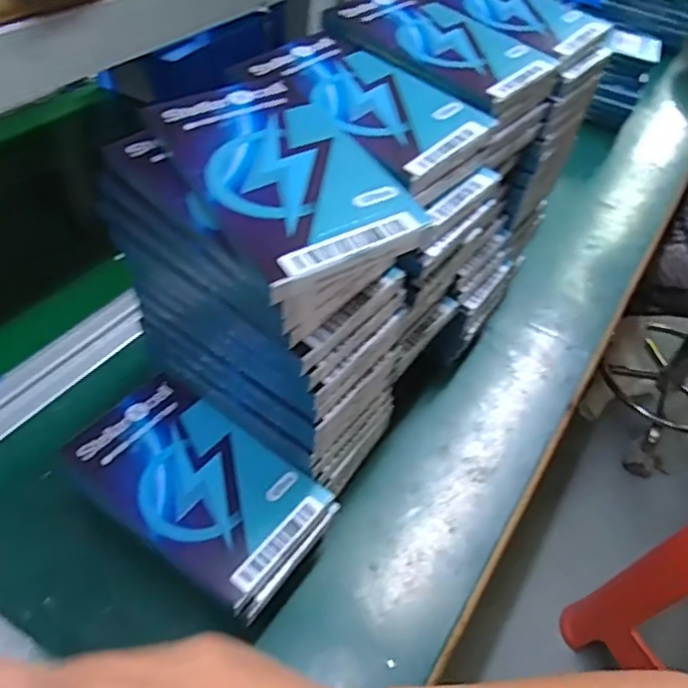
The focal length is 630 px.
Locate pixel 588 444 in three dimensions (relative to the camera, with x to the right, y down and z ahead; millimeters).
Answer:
(541, 221, 1391)

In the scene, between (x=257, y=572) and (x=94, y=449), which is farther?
(x=94, y=449)

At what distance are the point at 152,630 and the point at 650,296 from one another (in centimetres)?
94.5

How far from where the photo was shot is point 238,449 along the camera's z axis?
0.353m

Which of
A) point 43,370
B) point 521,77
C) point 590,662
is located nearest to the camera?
point 521,77

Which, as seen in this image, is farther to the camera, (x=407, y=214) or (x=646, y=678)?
(x=646, y=678)

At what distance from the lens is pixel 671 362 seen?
4.652 feet

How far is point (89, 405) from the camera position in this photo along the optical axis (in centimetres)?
44.0

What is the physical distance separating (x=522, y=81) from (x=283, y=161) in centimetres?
17.5

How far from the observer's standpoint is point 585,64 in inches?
16.61

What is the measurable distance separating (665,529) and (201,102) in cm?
136.0

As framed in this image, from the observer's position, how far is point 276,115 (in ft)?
0.984

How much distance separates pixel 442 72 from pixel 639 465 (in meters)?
1.139

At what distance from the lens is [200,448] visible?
1.155 feet

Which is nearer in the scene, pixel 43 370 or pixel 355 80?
pixel 355 80

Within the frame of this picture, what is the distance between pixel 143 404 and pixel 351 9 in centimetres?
27.6

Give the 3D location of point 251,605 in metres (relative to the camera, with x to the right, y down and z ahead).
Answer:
(-0.046, 0.129, 0.311)

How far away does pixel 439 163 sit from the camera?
319 millimetres

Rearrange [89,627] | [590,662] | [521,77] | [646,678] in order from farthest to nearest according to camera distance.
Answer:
[590,662] > [521,77] > [89,627] > [646,678]

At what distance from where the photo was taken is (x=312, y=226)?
0.833 ft

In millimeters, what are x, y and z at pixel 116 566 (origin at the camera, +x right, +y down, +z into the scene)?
(-134, 131, 370)

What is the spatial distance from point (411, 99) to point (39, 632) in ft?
1.139

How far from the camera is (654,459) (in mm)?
1300
